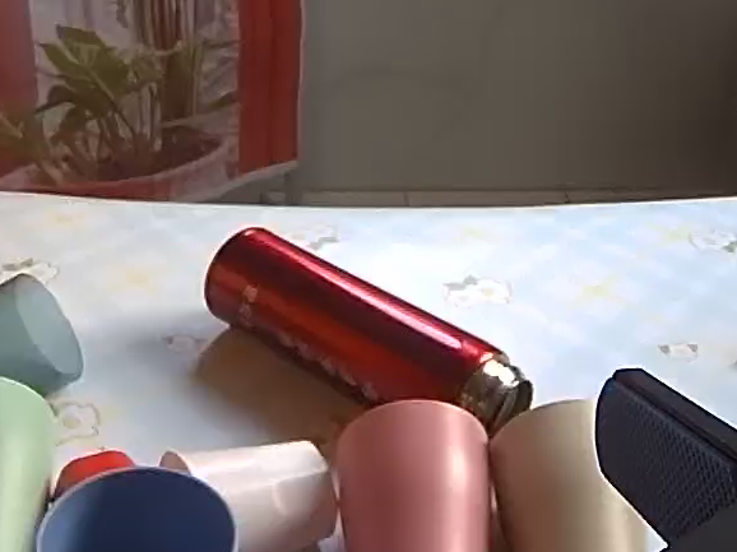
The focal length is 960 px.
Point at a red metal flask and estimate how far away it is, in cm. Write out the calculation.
Location: (362, 323)
Edge pixels: (341, 388), (390, 293)
Size in the image = √((390 - 341)² + (388 - 293)²) = 107 px
True size ≈ 5.8 cm
Distance = focal length · true size / size in the image = 960 · 5.8 / 107 = 52.0 cm
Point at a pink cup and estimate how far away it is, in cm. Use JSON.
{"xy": [415, 519], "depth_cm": 37.2}
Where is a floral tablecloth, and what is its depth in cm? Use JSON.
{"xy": [587, 270], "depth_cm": 63.5}
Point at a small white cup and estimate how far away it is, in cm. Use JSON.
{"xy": [259, 487], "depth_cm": 39.8}
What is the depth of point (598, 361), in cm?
54.5
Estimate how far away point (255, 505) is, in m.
0.391
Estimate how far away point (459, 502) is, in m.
0.378
